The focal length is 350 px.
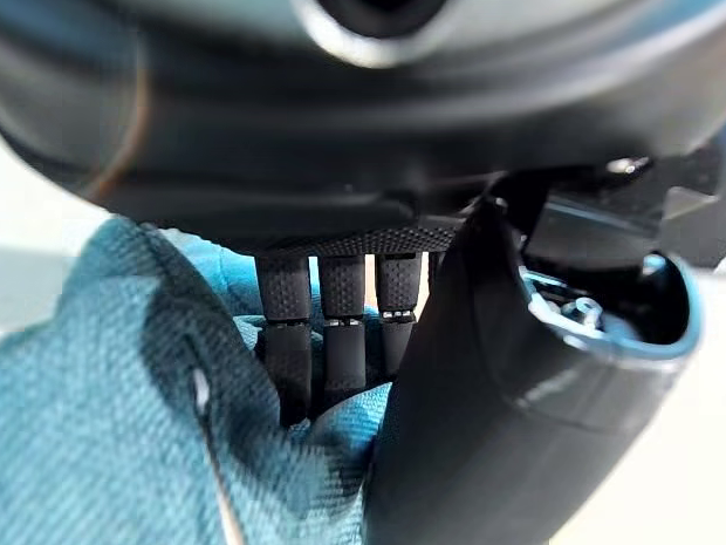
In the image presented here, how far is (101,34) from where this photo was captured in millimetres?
42

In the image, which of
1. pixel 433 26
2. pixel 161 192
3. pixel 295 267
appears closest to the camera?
pixel 433 26

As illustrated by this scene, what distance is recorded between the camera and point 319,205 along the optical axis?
0.218 ft

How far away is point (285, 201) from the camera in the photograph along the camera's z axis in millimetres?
65

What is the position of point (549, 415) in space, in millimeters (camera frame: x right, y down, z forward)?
(29, 22, 53)

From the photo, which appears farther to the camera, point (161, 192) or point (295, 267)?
point (295, 267)

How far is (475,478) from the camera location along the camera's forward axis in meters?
0.063

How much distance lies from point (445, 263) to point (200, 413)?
55 millimetres

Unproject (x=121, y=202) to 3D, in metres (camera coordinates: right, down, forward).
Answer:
(-0.043, -0.012, 0.065)

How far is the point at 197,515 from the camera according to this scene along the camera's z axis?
58 millimetres

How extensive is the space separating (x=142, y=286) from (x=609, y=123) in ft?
0.276

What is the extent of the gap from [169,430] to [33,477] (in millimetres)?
18

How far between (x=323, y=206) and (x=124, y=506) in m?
0.057

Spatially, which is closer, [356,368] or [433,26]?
[433,26]

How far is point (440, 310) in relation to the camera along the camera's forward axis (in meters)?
0.066

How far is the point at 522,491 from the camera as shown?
0.061 metres

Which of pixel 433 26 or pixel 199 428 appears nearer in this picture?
pixel 433 26

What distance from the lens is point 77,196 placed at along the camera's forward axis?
6.5 centimetres

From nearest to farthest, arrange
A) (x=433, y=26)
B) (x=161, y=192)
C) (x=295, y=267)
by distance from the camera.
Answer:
(x=433, y=26) → (x=161, y=192) → (x=295, y=267)

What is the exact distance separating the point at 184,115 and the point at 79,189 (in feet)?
0.094

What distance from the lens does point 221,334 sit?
0.078 metres

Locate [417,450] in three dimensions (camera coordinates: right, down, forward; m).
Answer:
(0.011, 0.036, 0.070)

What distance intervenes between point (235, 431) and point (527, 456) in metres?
0.054
